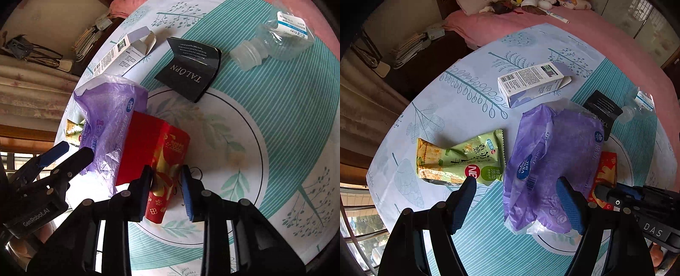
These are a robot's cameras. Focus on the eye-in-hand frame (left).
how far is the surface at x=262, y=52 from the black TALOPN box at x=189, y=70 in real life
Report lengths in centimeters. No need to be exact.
I get 8 centimeters.

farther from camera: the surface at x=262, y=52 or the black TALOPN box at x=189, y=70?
The black TALOPN box at x=189, y=70 lies farther out.

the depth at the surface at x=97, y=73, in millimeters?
Estimated at 167 millimeters.

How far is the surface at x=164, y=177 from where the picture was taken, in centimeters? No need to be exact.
I'd say 10 centimeters.

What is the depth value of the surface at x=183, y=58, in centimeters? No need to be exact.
Somewhere near 13 centimeters.

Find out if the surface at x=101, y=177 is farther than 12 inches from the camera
nope

